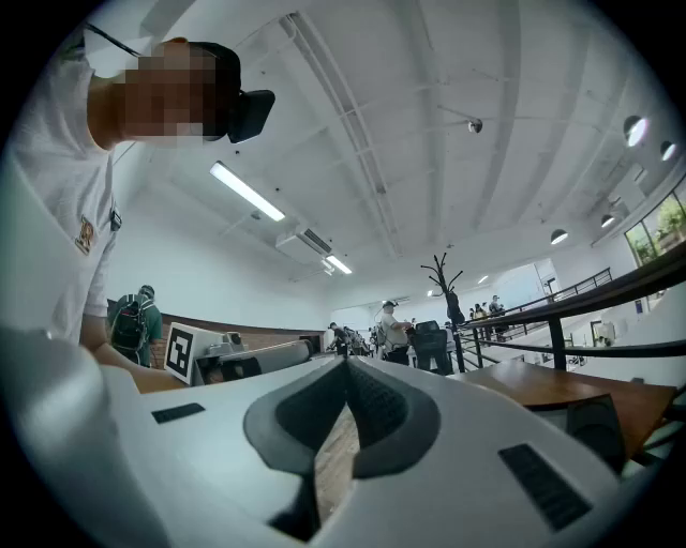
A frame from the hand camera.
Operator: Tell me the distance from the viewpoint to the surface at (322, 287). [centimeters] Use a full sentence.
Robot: Measured from the camera, the surface at (322, 287) is 594.9 centimeters away.
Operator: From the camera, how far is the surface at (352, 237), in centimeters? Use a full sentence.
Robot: The estimated depth of the surface at (352, 237) from the camera is 429.0 centimeters.
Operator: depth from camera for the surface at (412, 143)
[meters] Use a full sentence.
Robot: The range from the camera to the surface at (412, 143) is 2.187 meters.
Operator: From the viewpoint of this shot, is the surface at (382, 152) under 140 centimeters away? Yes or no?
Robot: No
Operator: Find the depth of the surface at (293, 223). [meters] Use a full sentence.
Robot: The range from the camera to the surface at (293, 223) is 3.308 meters.
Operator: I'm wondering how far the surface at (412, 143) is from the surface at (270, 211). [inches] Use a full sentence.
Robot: A straight line from the surface at (270, 211) to the surface at (412, 143) would be 105.1 inches long.
